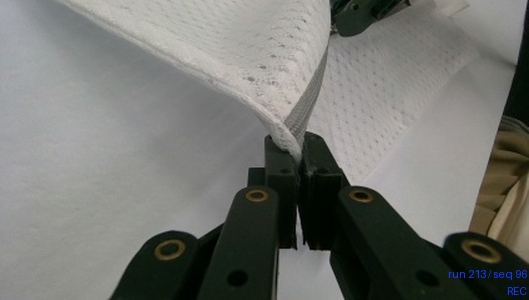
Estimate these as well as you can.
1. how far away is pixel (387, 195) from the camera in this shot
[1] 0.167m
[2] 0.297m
1
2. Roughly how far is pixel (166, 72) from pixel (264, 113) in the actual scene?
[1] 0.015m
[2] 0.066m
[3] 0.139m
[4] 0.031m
2
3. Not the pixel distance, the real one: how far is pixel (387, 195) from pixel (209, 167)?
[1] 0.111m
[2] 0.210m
1
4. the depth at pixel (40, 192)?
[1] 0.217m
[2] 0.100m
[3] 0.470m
2
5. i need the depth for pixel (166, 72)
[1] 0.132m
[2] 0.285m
1
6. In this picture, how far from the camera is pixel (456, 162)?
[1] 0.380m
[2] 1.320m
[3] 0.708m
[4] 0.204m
4
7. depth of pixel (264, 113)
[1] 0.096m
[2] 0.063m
1
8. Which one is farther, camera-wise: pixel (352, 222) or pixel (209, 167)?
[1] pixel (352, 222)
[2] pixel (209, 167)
2
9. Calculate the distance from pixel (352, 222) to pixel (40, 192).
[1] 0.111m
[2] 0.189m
1
